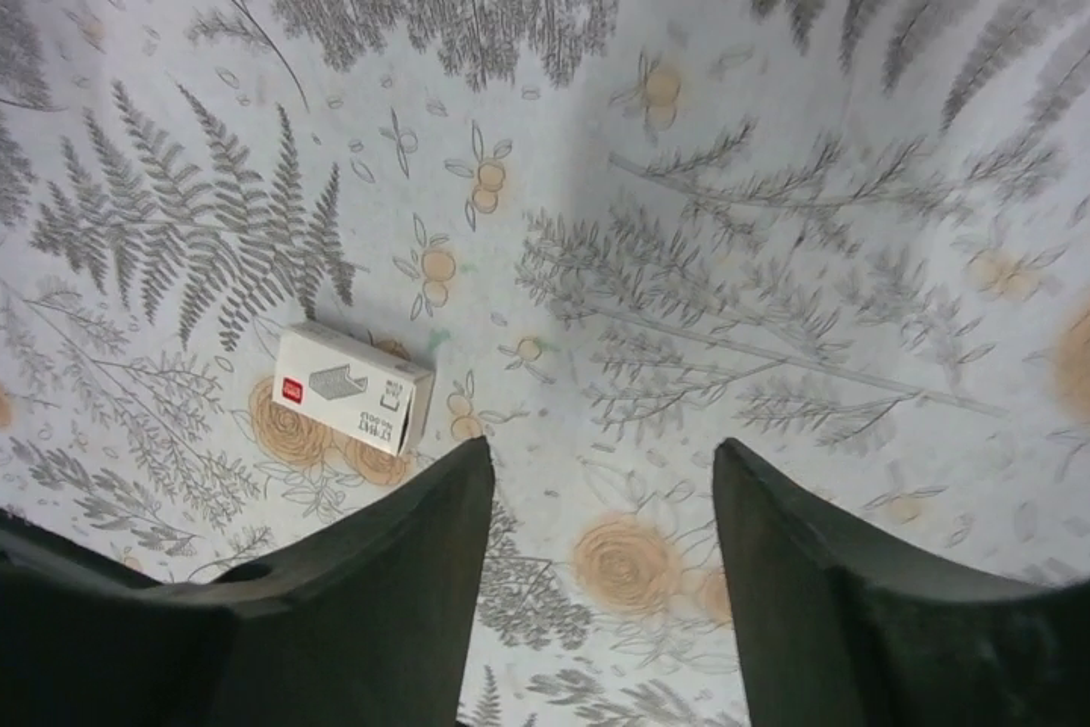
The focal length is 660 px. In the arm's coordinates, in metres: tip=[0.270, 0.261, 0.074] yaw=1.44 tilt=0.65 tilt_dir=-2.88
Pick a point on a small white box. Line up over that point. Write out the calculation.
Small white box: pixel (359, 390)
Going straight down, the gripper lands at: (663, 367)
Error right in the picture ≈ -0.105 m
Error up in the picture ≈ -0.012 m
Picture right, in the arm's axes = (cos(yaw), sin(yaw)) = (cos(1.44), sin(1.44)) = (0.130, 0.991)
Picture up, in the arm's axes = (-sin(yaw), cos(yaw)) = (-0.991, 0.130)
Move = error right · picture right + error up · picture up = -0.105 · (0.130, 0.991) + (-0.012) · (-0.991, 0.130) = (-0.002, -0.106) m
Goal = tip + move = (0.270, 0.261) + (-0.002, -0.106) = (0.268, 0.155) m
Length of the move = √((-0.002)² + (-0.106)²) = 0.106 m
Lined up to begin with (within 0.02 m)? 0.106 ≥ 0.02, so no
